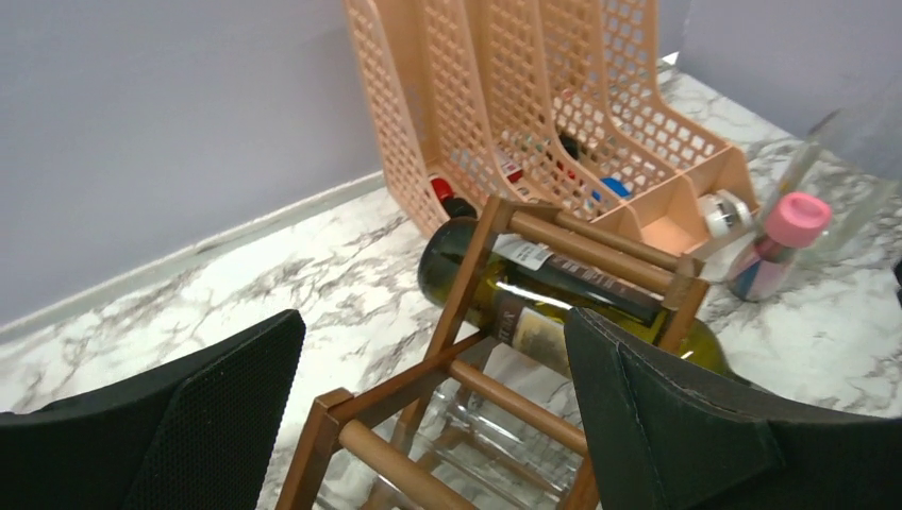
- Compute the lateral displacement of the bottle at (797, 222) from the center of the fingertips.
1: right 12.1 inches 2: left 12.1 inches
- 1
- By how much should the gripper move forward to bring its tips level with the bottle at (797, 222)?
1: 7.7 inches 2: 3.8 inches
- 1
